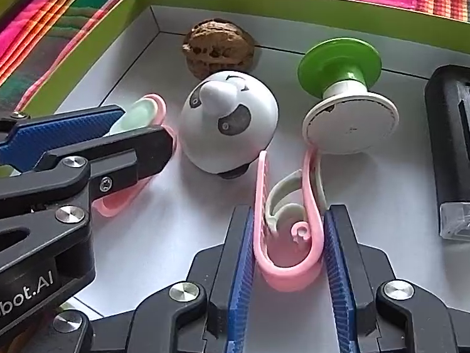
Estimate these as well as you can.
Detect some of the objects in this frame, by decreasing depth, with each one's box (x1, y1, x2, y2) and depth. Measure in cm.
- white panda figurine: [178, 71, 278, 178]; 13.8 cm
- green and white knob: [297, 38, 399, 155]; 12.7 cm

